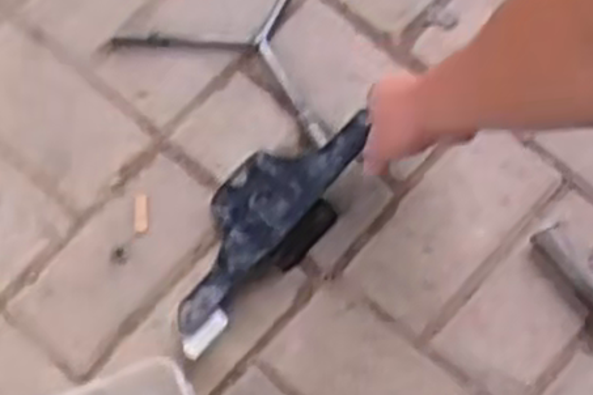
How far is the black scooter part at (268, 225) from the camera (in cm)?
82.0
